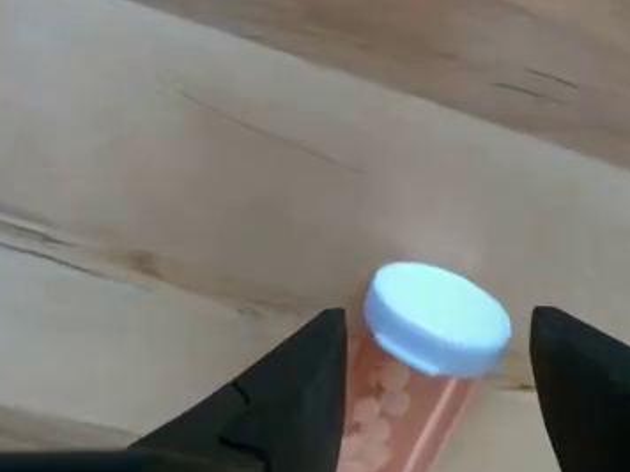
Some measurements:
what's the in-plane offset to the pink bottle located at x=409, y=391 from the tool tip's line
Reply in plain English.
For the TCP to aim directly at the pink bottle located at x=409, y=391, the required in-plane correction is 0.007 m left and 0.016 m down.
